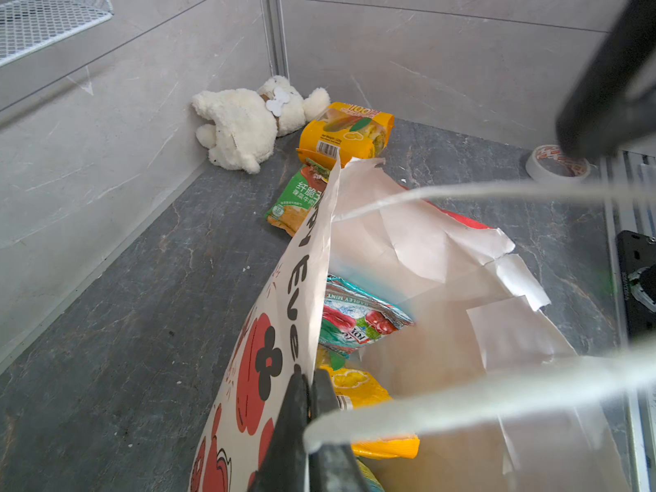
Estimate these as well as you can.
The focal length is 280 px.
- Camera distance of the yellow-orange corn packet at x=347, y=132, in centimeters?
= 50.5
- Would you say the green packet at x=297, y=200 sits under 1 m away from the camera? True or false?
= True
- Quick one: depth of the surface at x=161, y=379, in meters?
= 0.348
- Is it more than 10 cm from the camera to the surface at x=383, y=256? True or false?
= True
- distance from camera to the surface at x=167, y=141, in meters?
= 0.493
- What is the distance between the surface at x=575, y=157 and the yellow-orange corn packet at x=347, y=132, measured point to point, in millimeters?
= 462
